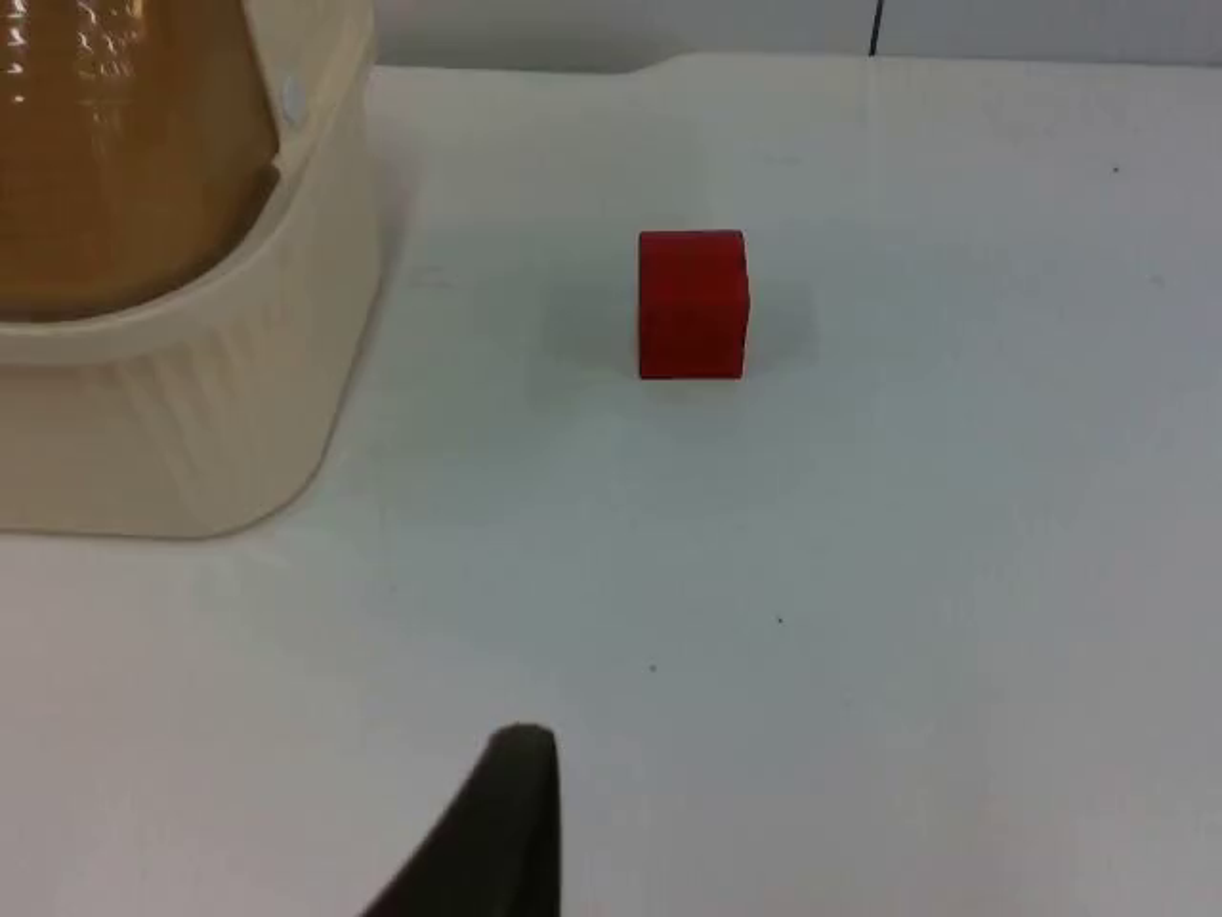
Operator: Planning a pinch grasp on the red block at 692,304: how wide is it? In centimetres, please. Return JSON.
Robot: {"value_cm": 5.0}
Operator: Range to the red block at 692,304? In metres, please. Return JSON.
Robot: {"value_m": 0.521}
